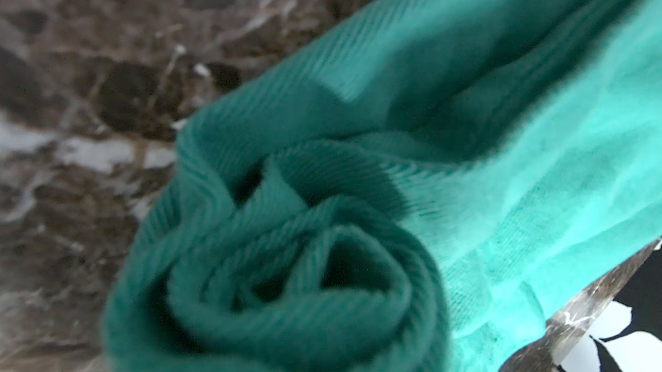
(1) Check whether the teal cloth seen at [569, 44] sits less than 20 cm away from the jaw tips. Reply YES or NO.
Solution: YES.
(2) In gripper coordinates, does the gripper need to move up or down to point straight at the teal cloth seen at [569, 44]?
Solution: Up.
